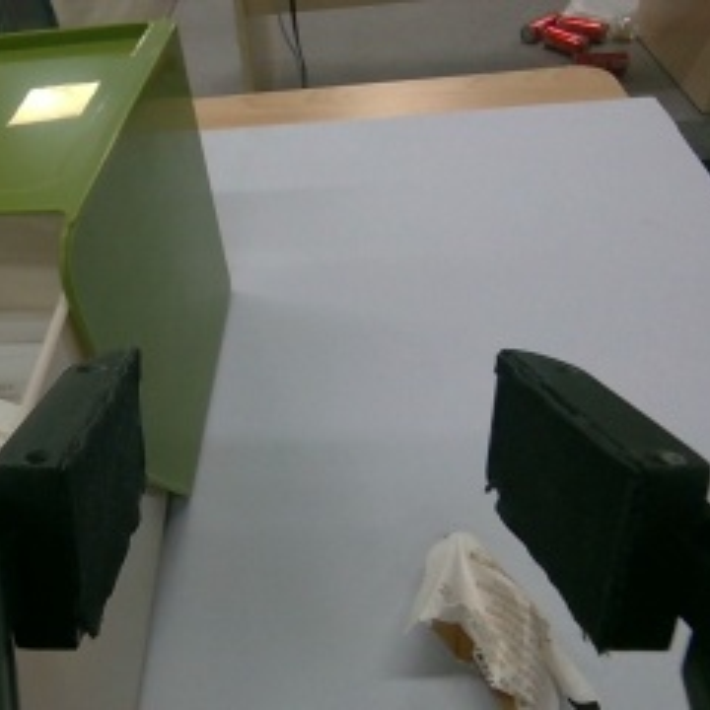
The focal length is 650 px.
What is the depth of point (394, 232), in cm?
33.8
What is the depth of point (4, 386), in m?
0.19
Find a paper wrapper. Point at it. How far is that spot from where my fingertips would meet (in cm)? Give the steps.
Where the fingertips would meet: pixel (315, 392), depth ~ 11.2 cm
Paper wrapper: pixel (471, 604), depth ~ 18.5 cm
Ahead = object depth - fingertip depth = 18.5 - 11.2 = 7.3 cm
Right of the fingertips ~ 5.1 cm
Down from the fingertips ~ 6.6 cm
Straight-line distance = sqrt(ahead**2 + right**2 + down**2) = sqrt(7.3**2 + 5.1**2 + 6.6**2) = 11.1 cm
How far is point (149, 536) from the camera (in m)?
0.21
